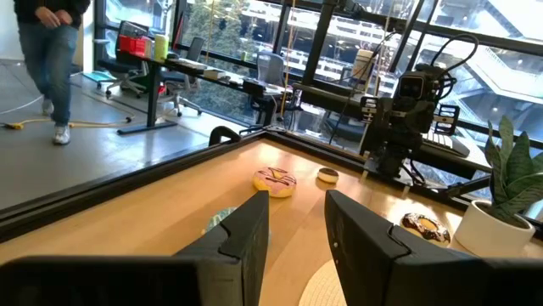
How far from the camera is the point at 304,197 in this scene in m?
0.534

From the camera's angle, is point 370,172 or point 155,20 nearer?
point 370,172

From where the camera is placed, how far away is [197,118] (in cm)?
397.1

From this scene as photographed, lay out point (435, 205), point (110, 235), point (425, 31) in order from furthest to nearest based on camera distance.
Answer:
point (425, 31)
point (435, 205)
point (110, 235)

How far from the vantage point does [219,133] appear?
0.699 meters

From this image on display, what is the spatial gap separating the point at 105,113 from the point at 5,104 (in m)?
0.894

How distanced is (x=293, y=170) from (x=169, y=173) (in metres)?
0.288

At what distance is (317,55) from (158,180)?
35.59 inches

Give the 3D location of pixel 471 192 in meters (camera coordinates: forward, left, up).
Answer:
(0.685, -0.498, -0.092)

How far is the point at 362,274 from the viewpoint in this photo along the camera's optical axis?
73 mm

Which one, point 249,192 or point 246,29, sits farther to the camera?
point 246,29

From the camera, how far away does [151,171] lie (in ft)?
1.498

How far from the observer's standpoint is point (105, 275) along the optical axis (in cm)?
3.4

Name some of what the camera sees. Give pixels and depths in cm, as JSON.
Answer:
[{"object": "pink donut", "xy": [276, 180], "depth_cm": 50.7}]

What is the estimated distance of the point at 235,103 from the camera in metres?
3.840

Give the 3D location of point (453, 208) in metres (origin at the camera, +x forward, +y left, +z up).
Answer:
(0.670, -0.443, -0.130)

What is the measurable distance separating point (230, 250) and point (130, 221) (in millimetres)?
347

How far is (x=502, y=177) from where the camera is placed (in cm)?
46.5
